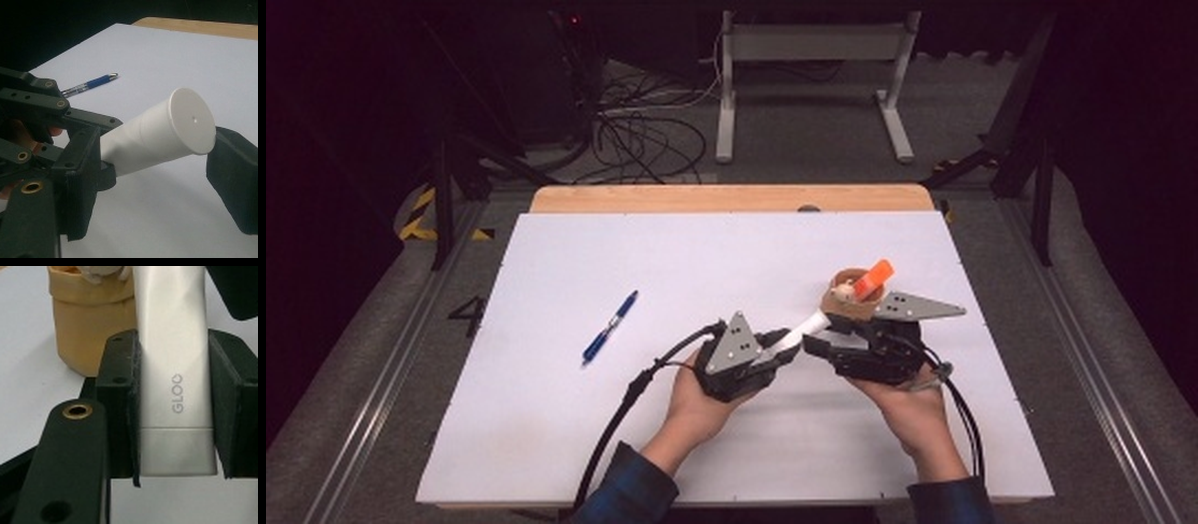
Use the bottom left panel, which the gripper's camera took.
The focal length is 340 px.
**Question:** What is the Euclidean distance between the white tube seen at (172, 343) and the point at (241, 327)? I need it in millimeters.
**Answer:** About 210 mm.

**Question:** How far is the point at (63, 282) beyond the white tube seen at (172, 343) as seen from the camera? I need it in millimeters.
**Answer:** About 117 mm.

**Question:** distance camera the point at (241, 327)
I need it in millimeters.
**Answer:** About 274 mm.

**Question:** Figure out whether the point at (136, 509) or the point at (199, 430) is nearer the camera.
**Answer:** The point at (199, 430).

